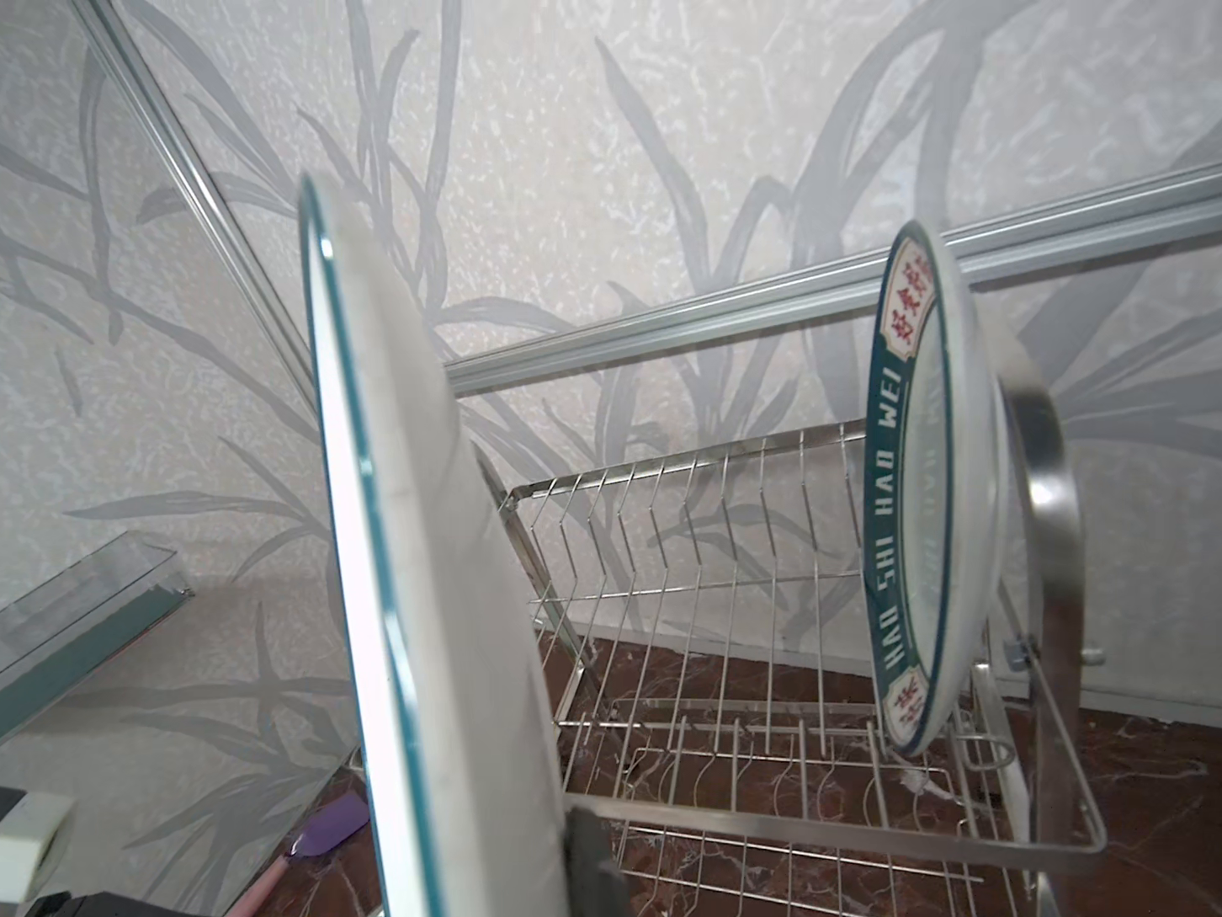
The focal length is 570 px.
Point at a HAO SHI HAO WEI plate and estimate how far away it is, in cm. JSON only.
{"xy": [912, 633], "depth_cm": 27.6}
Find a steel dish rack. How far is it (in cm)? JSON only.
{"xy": [750, 759], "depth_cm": 57.1}
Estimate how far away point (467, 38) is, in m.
0.482
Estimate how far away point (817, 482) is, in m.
0.551
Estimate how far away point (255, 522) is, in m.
0.806
